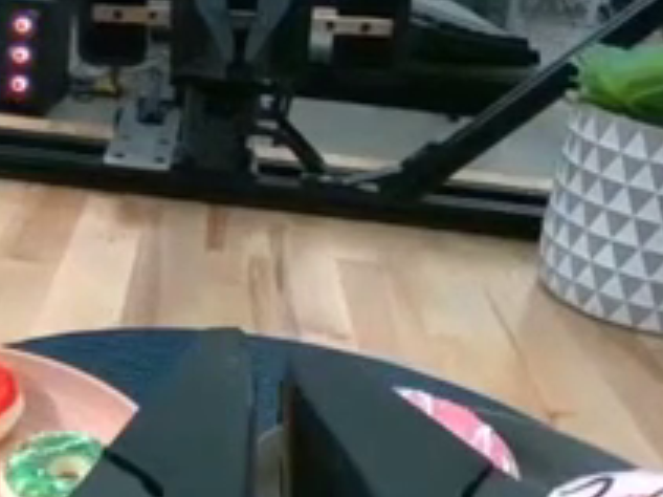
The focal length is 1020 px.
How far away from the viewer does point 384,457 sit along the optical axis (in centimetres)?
7.8

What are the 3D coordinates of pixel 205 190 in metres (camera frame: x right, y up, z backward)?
(-0.082, 0.037, -0.648)

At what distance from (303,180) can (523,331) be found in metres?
0.191

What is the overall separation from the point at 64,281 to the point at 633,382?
0.916 feet

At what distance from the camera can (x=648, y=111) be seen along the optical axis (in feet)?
1.945

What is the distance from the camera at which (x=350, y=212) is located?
67.0cm

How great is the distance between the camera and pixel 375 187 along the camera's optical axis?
0.674 m

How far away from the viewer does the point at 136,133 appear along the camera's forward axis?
686 millimetres

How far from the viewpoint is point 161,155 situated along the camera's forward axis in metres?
0.665

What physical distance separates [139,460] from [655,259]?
21.21 inches

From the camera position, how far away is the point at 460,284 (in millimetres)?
576

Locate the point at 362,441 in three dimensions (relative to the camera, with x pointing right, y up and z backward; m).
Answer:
(0.002, -0.015, -0.081)

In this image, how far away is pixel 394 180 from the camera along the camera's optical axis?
677 millimetres

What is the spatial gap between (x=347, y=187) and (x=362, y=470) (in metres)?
0.594

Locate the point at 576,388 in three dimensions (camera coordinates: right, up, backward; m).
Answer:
(0.111, -0.064, -0.496)

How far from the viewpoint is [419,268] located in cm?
58.4
